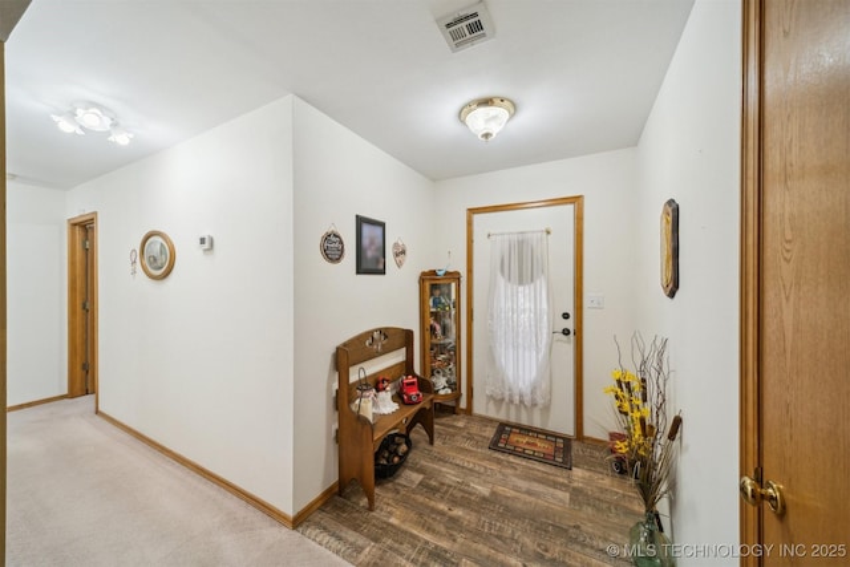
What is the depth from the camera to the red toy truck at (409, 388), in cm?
243.6
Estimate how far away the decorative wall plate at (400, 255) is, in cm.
270.9
